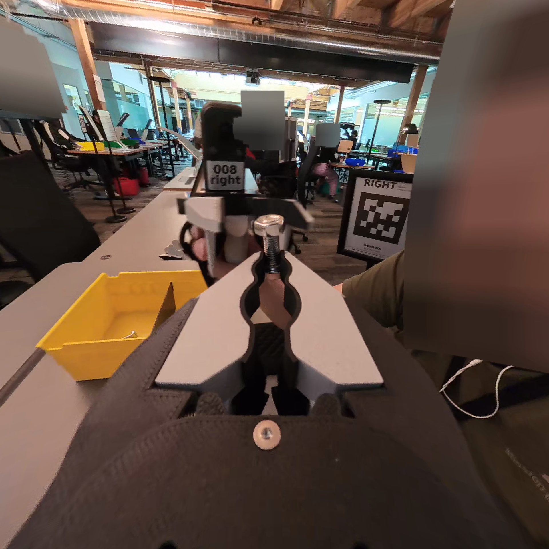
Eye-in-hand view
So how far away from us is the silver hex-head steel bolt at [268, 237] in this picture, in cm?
12.9 centimetres.

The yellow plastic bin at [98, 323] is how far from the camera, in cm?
47.9 centimetres.

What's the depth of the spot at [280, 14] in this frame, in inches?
167.4 inches.

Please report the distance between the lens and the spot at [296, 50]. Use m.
4.930 metres.

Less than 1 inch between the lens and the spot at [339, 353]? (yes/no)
No.

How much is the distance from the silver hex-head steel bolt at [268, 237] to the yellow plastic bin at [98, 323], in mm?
520 millimetres.

